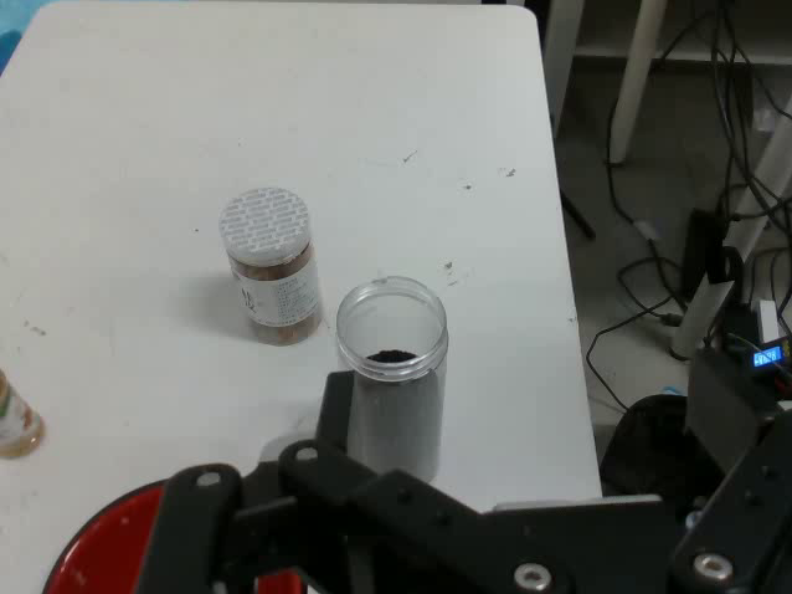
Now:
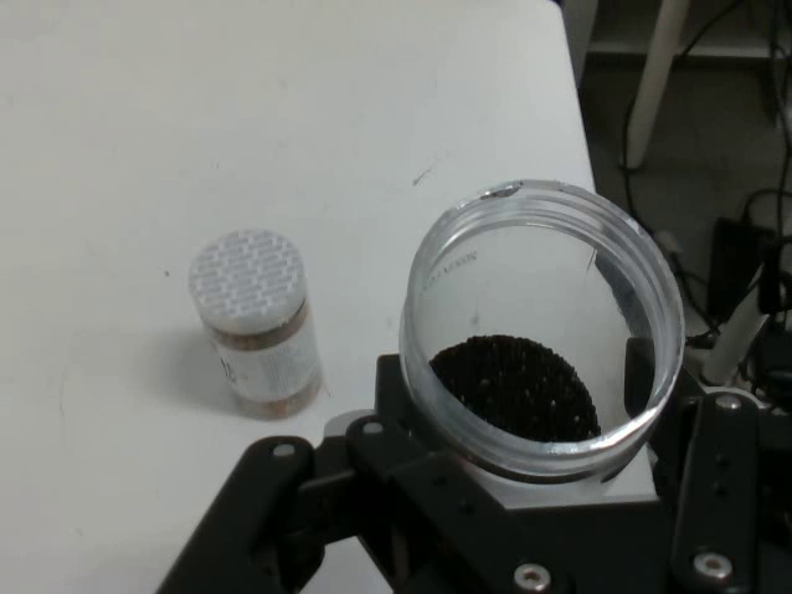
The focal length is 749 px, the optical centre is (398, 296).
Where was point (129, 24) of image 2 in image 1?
[162, 23]
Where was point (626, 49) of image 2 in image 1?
[608, 53]
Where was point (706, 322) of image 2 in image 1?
[677, 301]
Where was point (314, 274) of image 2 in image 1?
[318, 232]
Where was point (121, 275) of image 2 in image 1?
[157, 231]
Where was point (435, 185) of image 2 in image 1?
[421, 162]
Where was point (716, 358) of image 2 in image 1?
[684, 332]
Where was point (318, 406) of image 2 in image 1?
[318, 338]
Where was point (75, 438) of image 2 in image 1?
[122, 356]
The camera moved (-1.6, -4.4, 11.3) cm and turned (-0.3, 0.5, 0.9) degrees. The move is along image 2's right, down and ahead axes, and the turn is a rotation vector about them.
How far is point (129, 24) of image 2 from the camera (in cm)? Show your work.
Same point in image 1: (162, 23)
Lens distortion: small
With the camera's turn undone = (162, 23) rotated by (0.3, -0.5, -0.9) degrees = (150, 22)
Parallax in x = 150 - 129 = 21 px
Pixels from centre = 150 - 398 = -248 px
Depth = (focal length × move right - pixels from centre × move ahead) / parallax = (749 × (-1.6) - (-248) × 11.3) / 21 = (-1198.4 - (-2802.4)) / 21 = 1604 / 21 = 76.4 cm
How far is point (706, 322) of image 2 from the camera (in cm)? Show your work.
Same point in image 1: (677, 301)
Lens distortion: small
With the camera's turn undone = (677, 301) rotated by (0.3, -0.5, -0.9) degrees = (670, 293)
Parallax in x = 670 - 706 = -36 px
Pixels from centre = 670 - 398 = 272 px
Depth = (focal length × move right - pixels from centre × move ahead) / parallax = (749 × (-1.6) - 272 × 11.3) / (-36) = (-1198.4 - 3073.6) / (-36) = -4272 / (-36) = 118.7 cm
